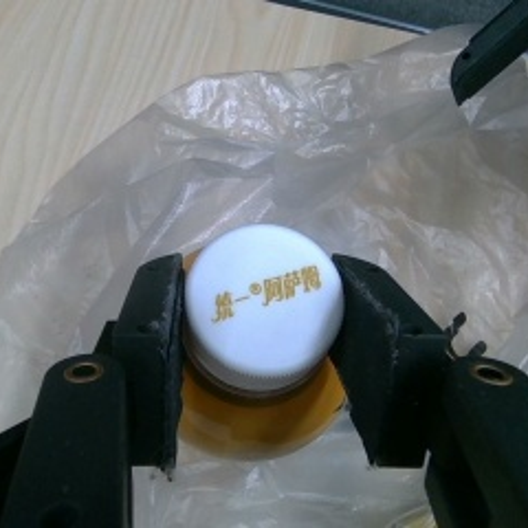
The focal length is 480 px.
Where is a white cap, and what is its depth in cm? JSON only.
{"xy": [265, 304], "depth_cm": 9.0}
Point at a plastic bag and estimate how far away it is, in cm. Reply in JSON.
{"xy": [337, 150], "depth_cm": 24.1}
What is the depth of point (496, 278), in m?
0.260
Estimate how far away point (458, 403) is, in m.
0.065
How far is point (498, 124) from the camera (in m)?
0.285
